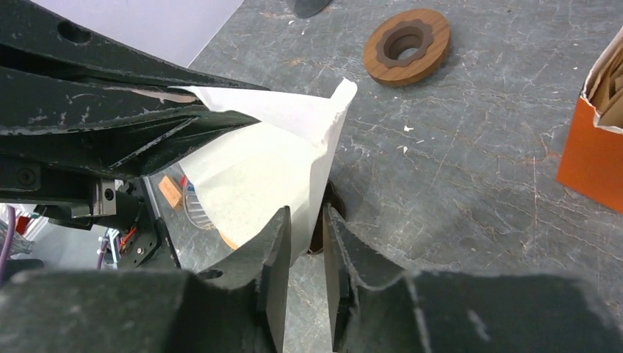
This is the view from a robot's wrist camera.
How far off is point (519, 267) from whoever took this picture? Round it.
0.25 metres
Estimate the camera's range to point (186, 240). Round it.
0.48 metres
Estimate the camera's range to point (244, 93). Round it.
0.14 metres
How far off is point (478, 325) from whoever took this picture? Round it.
0.03 metres
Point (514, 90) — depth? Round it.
0.31 metres
